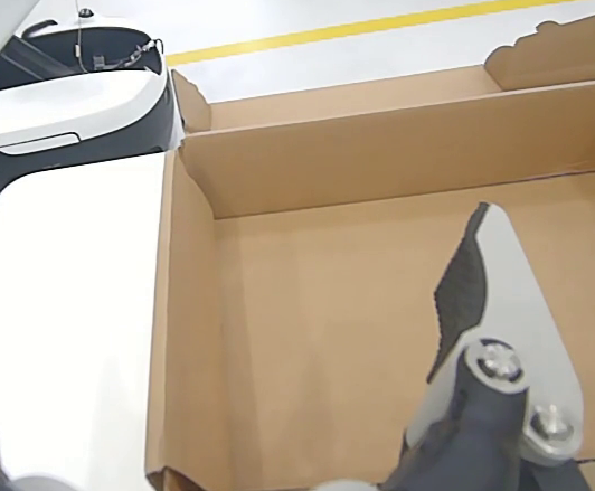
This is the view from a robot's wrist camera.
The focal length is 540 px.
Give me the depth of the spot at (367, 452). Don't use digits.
Twenty-eight centimetres.
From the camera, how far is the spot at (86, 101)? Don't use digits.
One hundred twenty-three centimetres.
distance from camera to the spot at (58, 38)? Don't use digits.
One hundred forty-two centimetres.
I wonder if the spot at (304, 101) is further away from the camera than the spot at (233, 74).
No.
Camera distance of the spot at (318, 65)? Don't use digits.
One hundred eighty-nine centimetres.
